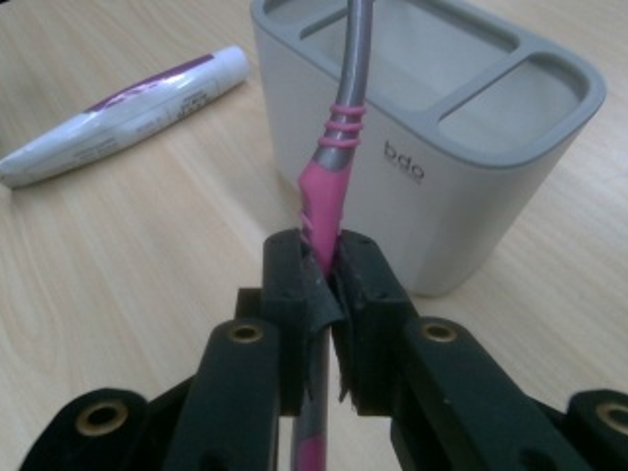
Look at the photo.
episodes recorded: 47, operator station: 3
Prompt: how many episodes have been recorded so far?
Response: 47 episodes have been recorded.

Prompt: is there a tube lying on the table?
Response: Yes, on the left

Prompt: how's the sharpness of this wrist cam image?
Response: A bit soft and grainy

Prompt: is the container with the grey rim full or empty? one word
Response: Empty

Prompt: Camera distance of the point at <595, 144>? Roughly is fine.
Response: Approximately 31 cm

